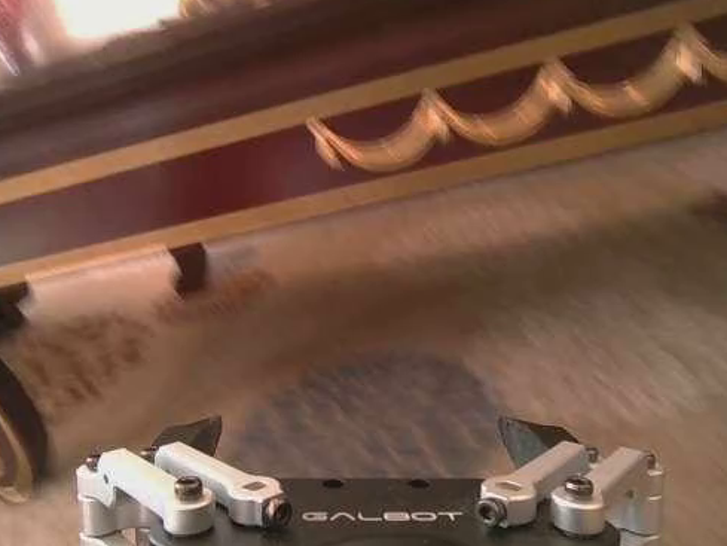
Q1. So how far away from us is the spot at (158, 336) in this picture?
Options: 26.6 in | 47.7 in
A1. 47.7 in

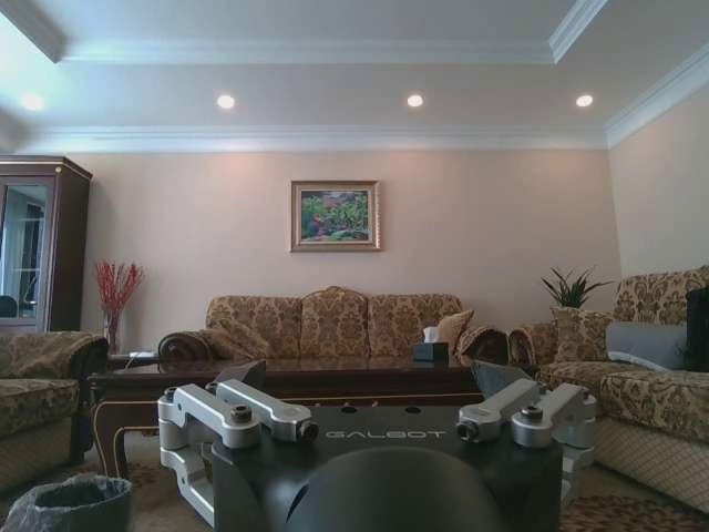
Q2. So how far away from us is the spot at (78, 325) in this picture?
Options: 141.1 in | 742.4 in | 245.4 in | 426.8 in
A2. 141.1 in

